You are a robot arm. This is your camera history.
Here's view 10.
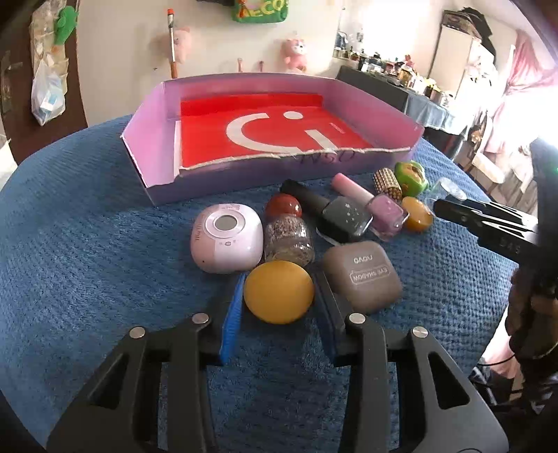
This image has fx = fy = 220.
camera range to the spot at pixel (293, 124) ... 302 millimeters
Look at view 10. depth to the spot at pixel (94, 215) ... 146 millimeters
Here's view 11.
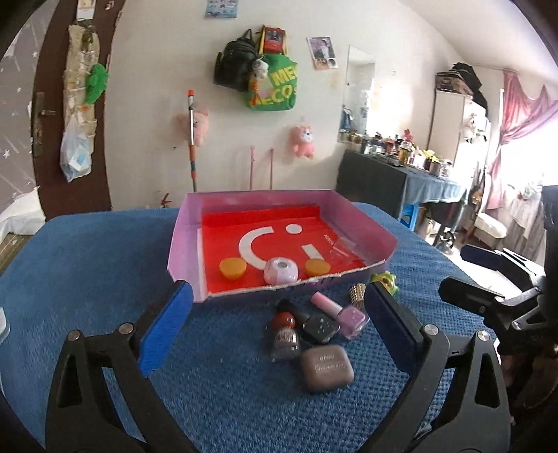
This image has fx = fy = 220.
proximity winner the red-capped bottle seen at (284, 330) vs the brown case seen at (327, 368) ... the brown case
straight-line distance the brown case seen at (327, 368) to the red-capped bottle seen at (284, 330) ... 59 millimeters
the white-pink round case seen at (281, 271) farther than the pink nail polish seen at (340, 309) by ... 40 millimeters
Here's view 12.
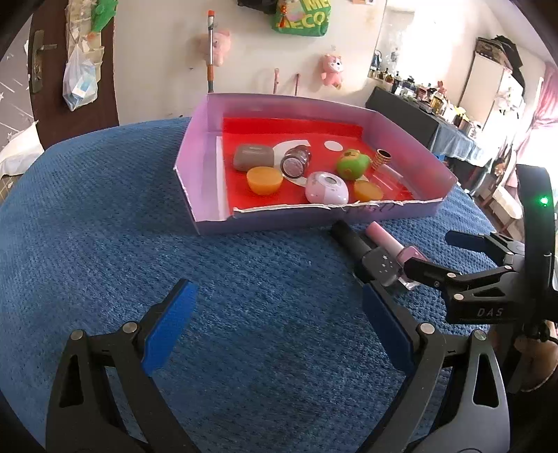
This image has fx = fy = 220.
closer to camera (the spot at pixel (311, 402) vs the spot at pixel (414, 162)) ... the spot at pixel (311, 402)
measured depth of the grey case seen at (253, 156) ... 245 millimeters
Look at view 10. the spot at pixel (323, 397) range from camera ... 85 millimeters
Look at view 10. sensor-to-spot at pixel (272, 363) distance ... 97 millimeters
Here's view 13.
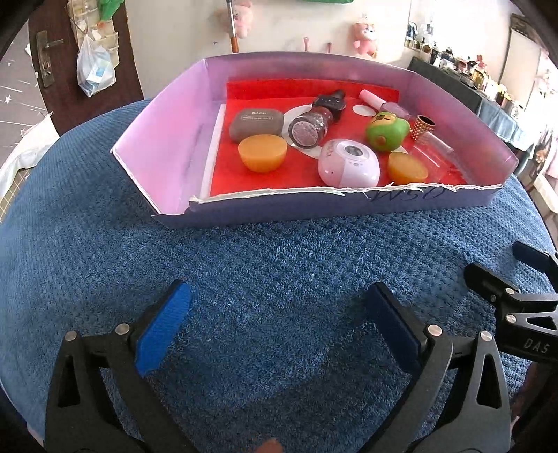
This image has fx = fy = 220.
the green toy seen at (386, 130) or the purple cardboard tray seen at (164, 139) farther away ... the green toy
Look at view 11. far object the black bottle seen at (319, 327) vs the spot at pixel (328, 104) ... the spot at pixel (328, 104)
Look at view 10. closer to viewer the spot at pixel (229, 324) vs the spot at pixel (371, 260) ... the spot at pixel (229, 324)
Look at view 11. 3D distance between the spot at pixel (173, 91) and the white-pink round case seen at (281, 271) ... 1369 millimeters
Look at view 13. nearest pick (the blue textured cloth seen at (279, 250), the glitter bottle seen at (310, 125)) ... the blue textured cloth
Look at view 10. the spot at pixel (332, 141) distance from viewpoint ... 275 millimeters
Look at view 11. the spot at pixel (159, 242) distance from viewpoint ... 342 millimeters
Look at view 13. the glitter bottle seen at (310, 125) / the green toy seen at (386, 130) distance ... 71 millimeters
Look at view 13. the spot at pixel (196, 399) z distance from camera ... 74 millimeters
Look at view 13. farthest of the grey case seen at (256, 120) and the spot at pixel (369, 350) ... the grey case seen at (256, 120)
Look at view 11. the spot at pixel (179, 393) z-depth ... 135 millimeters
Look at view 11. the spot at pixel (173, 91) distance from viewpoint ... 1068 millimeters
